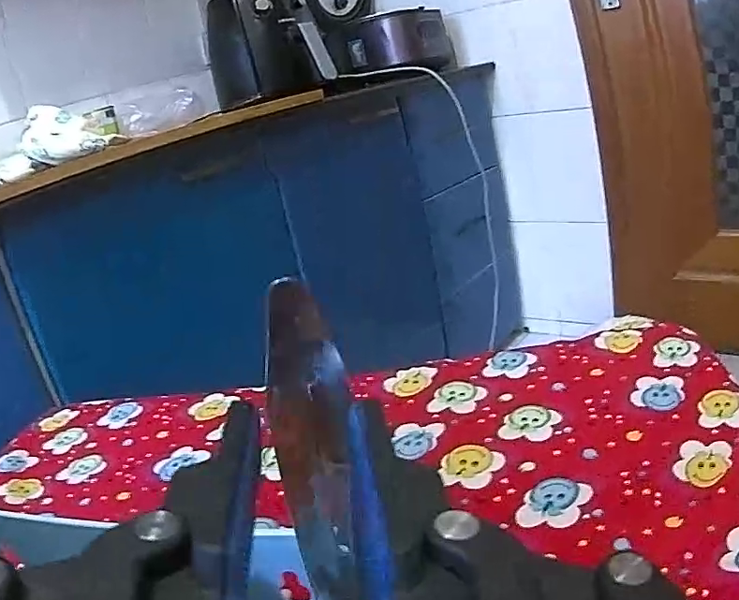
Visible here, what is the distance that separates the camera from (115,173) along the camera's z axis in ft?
2.34

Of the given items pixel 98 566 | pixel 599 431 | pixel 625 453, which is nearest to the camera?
pixel 98 566

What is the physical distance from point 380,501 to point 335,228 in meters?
0.98

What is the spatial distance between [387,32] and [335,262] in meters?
0.62

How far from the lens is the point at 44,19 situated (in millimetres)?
1013

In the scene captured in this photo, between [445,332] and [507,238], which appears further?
[507,238]

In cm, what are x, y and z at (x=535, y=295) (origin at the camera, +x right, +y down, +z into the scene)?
(48.1, -1.0, 161.8)

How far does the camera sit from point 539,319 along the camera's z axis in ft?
5.39

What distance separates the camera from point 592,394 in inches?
13.76

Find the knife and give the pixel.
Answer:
(320,465)

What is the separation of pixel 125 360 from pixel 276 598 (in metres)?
0.67

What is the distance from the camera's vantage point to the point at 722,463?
257 mm

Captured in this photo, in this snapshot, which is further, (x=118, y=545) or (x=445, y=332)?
(x=445, y=332)

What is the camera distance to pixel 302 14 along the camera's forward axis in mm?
1128

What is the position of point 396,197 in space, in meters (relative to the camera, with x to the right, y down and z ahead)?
(0.058, -0.211, 1.182)

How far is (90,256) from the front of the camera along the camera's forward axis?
70.0 centimetres

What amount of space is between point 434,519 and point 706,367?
334mm

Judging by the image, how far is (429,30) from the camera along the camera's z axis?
4.271ft
